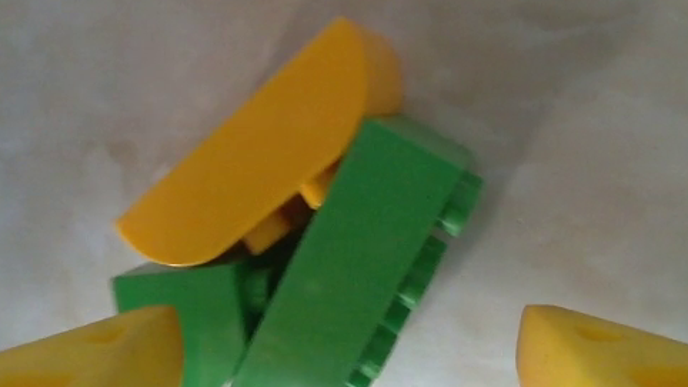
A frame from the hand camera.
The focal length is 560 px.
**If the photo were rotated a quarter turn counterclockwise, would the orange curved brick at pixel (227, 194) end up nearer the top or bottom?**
bottom

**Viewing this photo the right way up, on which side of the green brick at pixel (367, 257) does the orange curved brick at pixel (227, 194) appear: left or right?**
left

